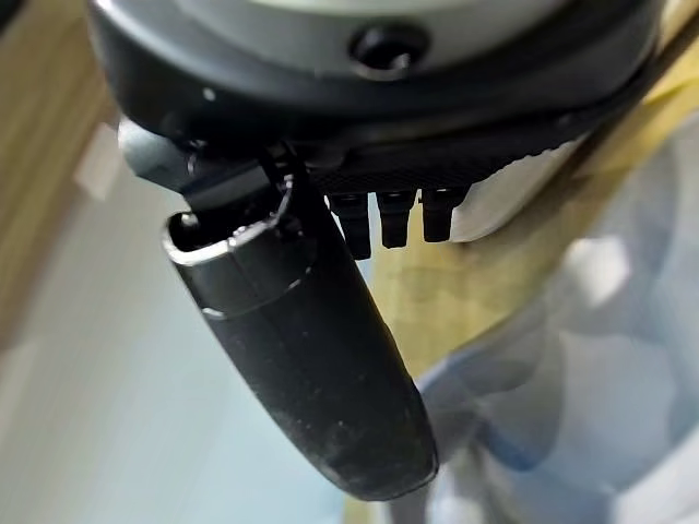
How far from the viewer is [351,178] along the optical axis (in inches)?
2.63

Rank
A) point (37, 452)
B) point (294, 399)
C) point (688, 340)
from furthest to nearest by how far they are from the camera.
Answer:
point (37, 452) > point (688, 340) > point (294, 399)

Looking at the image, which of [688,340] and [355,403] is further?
[688,340]

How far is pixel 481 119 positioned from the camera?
48 mm

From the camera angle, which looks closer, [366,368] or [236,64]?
[236,64]

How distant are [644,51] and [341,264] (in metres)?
0.056

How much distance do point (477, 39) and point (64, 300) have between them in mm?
343

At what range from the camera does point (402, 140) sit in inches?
2.02

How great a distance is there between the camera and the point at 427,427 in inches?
3.55

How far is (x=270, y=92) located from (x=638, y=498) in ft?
0.527

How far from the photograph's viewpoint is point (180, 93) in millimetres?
44

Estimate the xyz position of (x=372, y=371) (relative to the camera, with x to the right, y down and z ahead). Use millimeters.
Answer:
(6, 21, 70)

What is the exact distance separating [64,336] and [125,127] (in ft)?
0.974

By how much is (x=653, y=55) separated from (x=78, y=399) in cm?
36.0

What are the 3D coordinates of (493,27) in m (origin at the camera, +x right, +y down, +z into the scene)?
(0.018, -0.031, 0.042)

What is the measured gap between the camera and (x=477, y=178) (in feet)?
0.233

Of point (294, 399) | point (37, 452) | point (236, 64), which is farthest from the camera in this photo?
point (37, 452)

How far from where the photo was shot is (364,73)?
0.044 metres

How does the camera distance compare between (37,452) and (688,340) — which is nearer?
(688,340)

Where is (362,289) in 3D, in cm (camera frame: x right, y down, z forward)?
(0.3, 0.3, 6.8)

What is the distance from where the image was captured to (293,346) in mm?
61

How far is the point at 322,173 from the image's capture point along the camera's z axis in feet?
0.200
